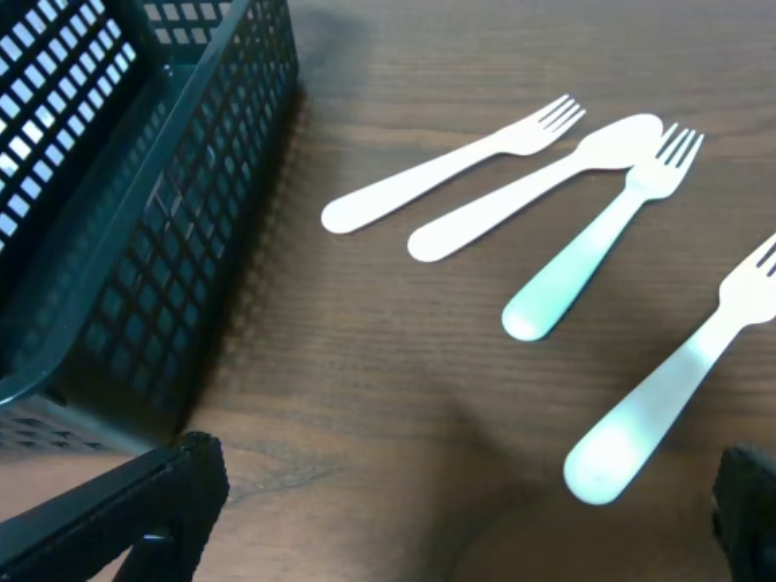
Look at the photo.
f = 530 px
displacement to the black basket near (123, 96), fingertip origin, gripper axes
(A) left by 21.4 centimetres; down by 4.6 centimetres; forward by 27.0 centimetres
(B) right by 21.4 centimetres; down by 4.6 centimetres; forward by 27.0 centimetres
(C) left by 21.4 centimetres; up by 4.6 centimetres; forward by 27.0 centimetres
(D) right by 21.4 centimetres; up by 4.6 centimetres; forward by 27.0 centimetres
Answer:
C
